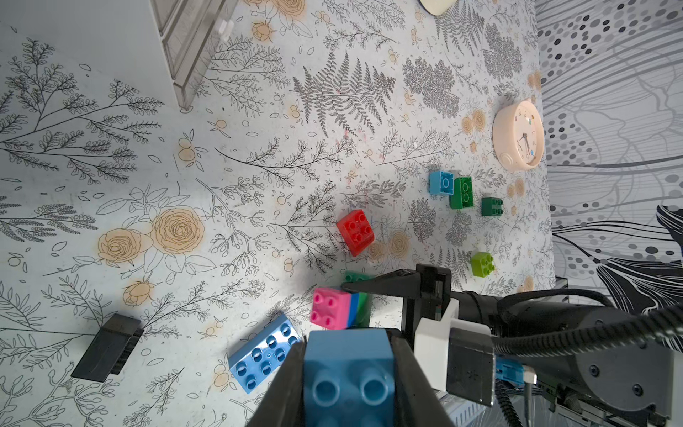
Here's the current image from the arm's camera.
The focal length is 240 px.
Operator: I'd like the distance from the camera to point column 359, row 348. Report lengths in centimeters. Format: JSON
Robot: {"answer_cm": 9}
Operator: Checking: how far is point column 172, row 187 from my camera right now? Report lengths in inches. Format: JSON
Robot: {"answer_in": 8}
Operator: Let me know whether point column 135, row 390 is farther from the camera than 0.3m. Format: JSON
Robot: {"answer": false}
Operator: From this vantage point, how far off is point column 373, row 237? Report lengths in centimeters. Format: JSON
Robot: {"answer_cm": 31}
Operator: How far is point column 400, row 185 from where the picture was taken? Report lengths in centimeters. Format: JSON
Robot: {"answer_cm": 35}
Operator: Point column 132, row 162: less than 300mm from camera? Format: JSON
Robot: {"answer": true}
